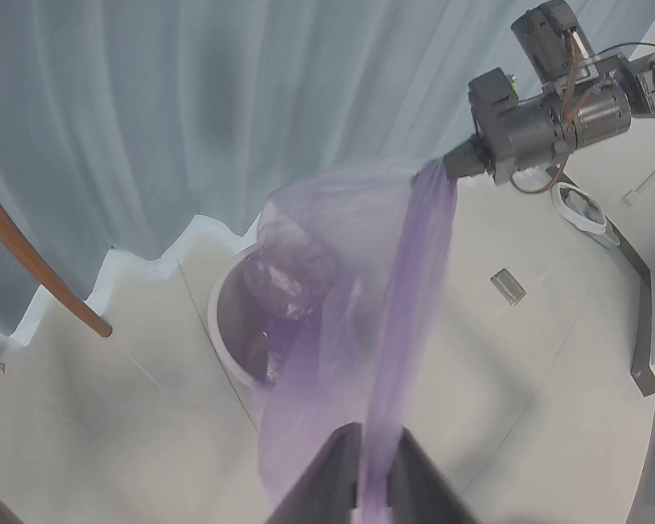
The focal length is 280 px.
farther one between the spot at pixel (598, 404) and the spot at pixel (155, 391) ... the spot at pixel (598, 404)
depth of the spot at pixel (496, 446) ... 46 cm
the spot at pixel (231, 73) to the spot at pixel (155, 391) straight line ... 54 cm
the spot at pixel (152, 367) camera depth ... 46 cm
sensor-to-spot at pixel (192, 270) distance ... 60 cm
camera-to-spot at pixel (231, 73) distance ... 37 cm
